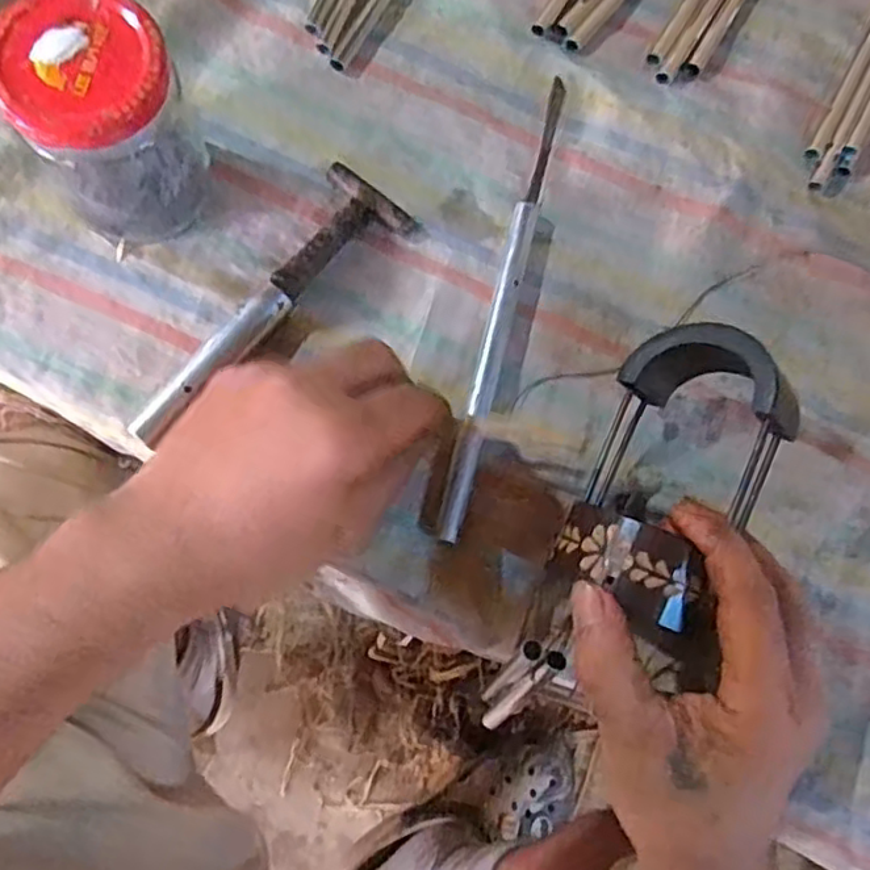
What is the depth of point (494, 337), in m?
0.36
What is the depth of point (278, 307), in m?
0.34
